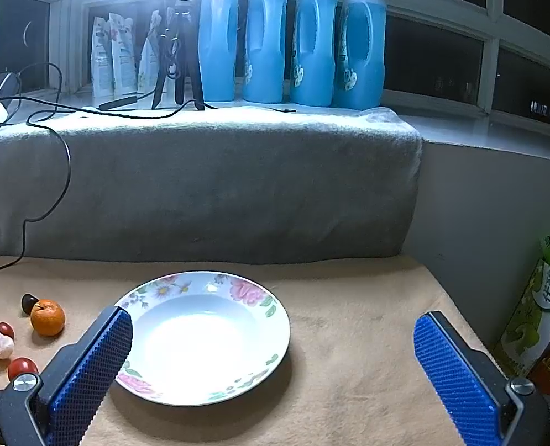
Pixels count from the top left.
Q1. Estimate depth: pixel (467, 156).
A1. ~42.9 centimetres

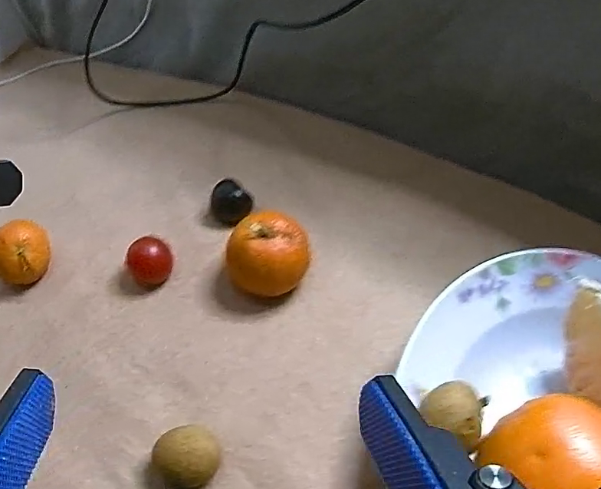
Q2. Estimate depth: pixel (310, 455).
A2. ~18.1 centimetres

